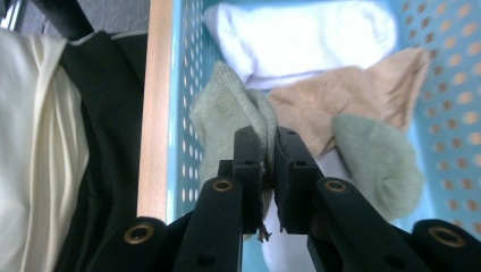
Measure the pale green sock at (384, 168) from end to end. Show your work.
True size ≈ 7.7 cm
Edge pixels: (362, 117), (404, 215)
Apparent size = √((404 − 362)² + (215 − 117)²) = 107 px
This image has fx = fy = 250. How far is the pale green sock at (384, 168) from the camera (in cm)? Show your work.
Depth = focal length × true size ÷ apparent size = 250 × 7.7 ÷ 107 = 18.0 cm
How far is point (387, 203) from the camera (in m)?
0.179
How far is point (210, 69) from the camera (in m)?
0.239
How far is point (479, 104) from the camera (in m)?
0.166
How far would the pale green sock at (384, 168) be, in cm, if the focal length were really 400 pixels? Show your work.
Depth = focal length × true size ÷ apparent size = 400 × 7.7 ÷ 107 = 28.8 cm
